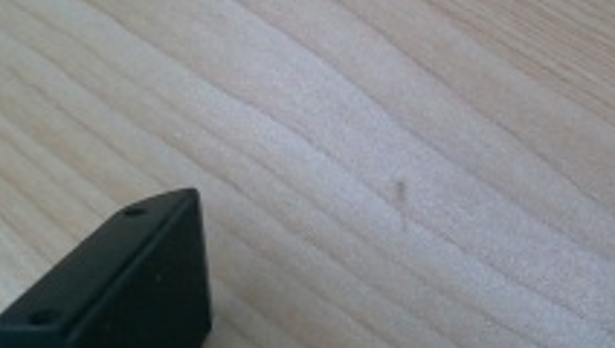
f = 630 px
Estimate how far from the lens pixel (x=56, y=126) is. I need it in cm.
12.8 centimetres
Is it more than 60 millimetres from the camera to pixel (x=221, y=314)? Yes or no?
Yes
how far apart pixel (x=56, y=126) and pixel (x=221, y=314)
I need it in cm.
5.1 centimetres
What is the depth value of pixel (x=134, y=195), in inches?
4.7 inches
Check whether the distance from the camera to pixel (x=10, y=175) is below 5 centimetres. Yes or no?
No
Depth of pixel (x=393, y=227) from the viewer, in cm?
10.8 centimetres
